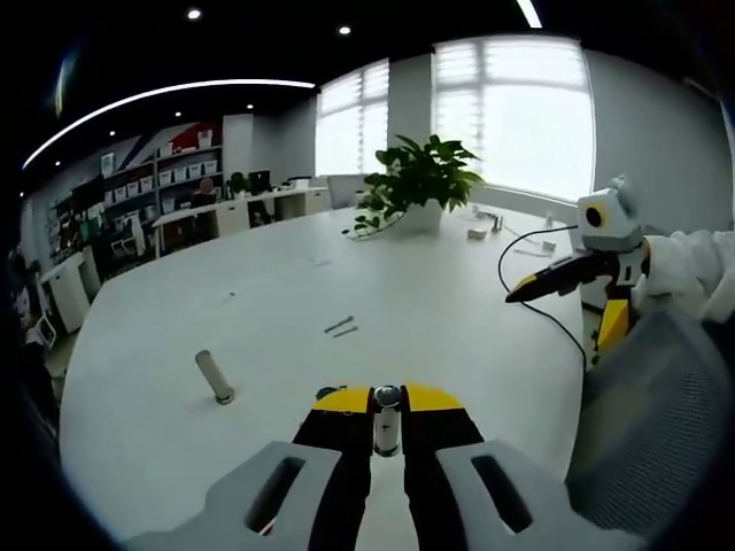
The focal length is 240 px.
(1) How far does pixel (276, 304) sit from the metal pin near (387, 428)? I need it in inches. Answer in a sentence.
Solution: Taking depth into account, the metal pin near (387, 428) and pixel (276, 304) are 13.6 inches apart.
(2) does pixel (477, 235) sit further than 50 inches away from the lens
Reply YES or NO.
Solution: NO
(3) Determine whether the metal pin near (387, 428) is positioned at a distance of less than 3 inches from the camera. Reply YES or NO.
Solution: NO
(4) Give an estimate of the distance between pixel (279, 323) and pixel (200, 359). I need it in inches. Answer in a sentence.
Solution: Pixel (279, 323) and pixel (200, 359) sit about 6.8 inches from each other.
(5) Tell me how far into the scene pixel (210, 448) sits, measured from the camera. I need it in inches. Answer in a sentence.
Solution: From the lens, pixel (210, 448) is about 5.8 inches away.
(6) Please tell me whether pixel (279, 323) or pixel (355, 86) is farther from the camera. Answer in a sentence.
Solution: Given pixel (279, 323) and pixel (355, 86), the farther one from the lens is pixel (355, 86).
